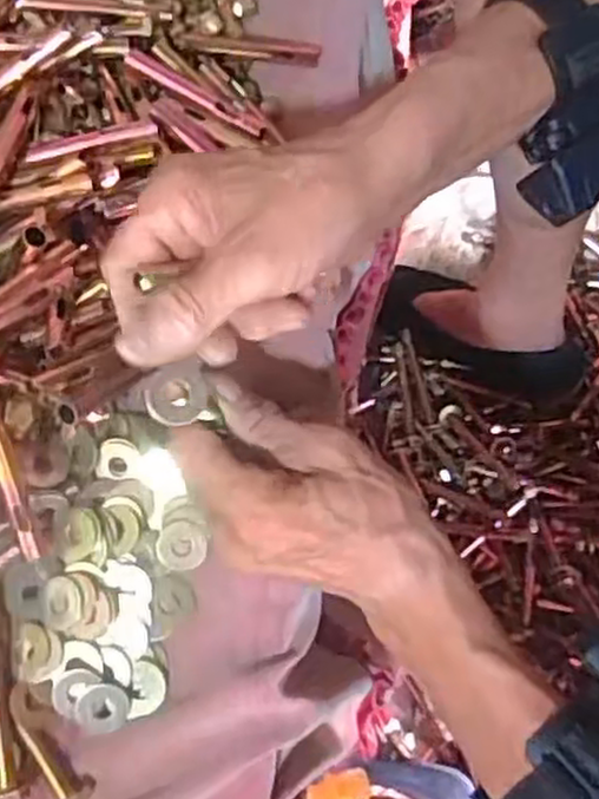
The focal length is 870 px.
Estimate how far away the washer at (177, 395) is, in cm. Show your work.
Opposite edges: (141, 393), (211, 393)
True size: about 2.9 cm
Size in the image = 211 - 141 = 70 px
Distance = focal length * true size / size in the image = 870 * 2.9 / 70 = 36.0 cm
